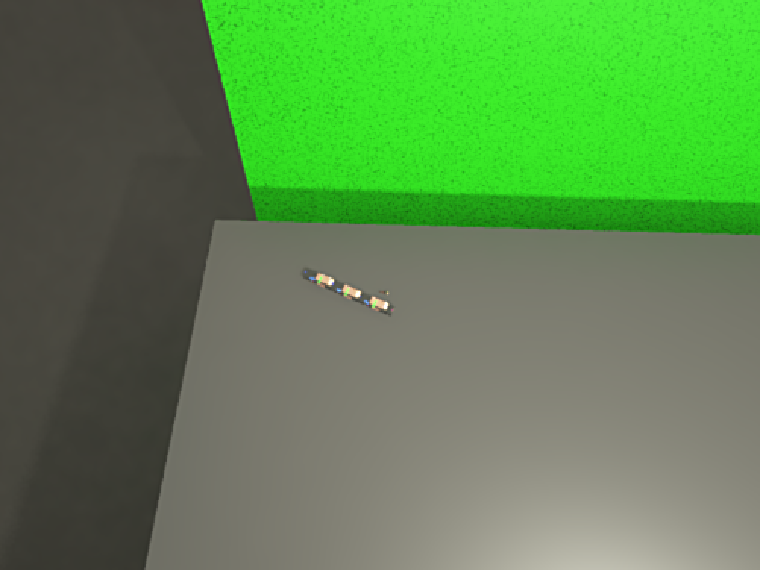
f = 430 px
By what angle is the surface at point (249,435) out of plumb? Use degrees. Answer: 90
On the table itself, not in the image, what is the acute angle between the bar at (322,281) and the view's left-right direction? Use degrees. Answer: 23
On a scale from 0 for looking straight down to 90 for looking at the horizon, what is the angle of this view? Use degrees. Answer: 28
